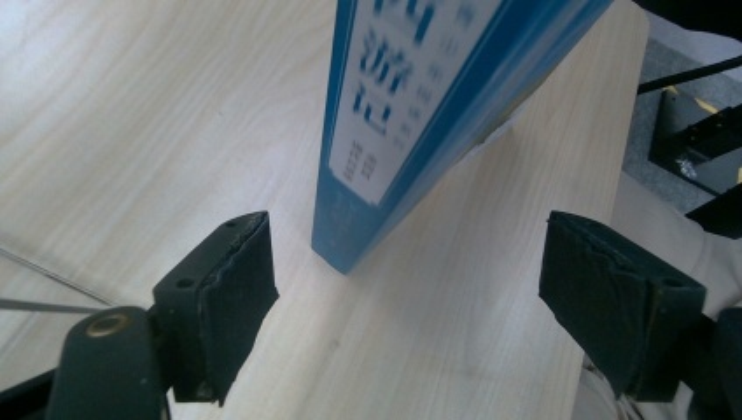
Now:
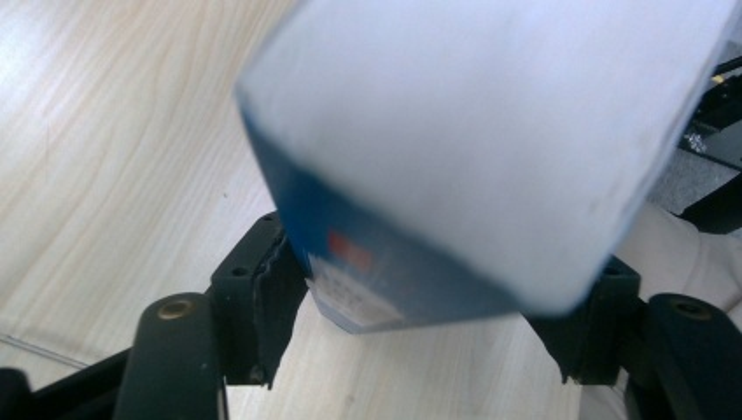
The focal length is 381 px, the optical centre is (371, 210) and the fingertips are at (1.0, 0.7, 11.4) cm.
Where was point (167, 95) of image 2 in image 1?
[168, 1]
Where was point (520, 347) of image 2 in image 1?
[522, 311]
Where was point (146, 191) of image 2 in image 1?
[133, 96]
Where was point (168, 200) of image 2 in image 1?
[157, 109]
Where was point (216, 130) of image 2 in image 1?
[219, 45]
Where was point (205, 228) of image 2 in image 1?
[195, 144]
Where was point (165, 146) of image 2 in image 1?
[160, 53]
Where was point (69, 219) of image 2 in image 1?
[40, 113]
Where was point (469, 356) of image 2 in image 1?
[468, 313]
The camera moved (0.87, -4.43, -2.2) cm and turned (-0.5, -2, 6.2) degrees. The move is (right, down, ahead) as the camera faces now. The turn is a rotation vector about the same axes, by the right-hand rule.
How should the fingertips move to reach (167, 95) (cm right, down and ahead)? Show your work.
In image 1: (168, 1)
Lens distortion: small
With the camera's turn undone = (168, 1) rotated by (0.5, 2, -6.2) degrees = (163, 23)
Parallax in y = 23 - 95 = -72 px
Pixels from centre = 23 - 210 = -187 px
Depth = (focal length · move down - pixels from centre · move ahead) / parallax = (381 · (-4.43) - (-187) · (-2.2)) / (-72) = (-1687.83 - 411.4) / (-72) = -2099.23 / (-72) = 29.2 cm
Right of the camera ≈ -15.8 cm
Down from the camera ≈ -8.9 cm
Offset = (right, down, depth) - fingertips = (-15.8, -8.9, 29.2) - (1.0, 0.7, 11.4) = (-16.8, -9.6, 17.8) cm
Between the fingers? no
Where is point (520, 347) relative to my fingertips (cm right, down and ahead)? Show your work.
In image 1: (522, 311)
Lens distortion: small
With the camera's turn undone = (522, 311) rotated by (0.5, 2, -6.2) degrees = (547, 291)
Parallax in y = 291 - 347 = -56 px
Pixels from centre = 291 - 210 = 81 px
Depth = (focal length · move down - pixels from centre · move ahead) / parallax = (381 · (-4.43) - 81 · (-2.2)) / (-56) = (-1687.83 - (-178.2)) / (-56) = -1509.63 / (-56) = 27.0 cm
Right of the camera = (x - centre x) · depth / focal length = (520 - 371) · 27.0 / 381 = 10.6 cm
Down from the camera = (y - centre y) · depth / focal length = (347 - 210) · 27.0 / 381 = 9.7 cm
Offset = (right, down, depth) - fingertips = (10.6, 9.7, 27.0) - (1.0, 0.7, 11.4) = (9.6, 9.0, 15.6) cm
Between the fingers? no
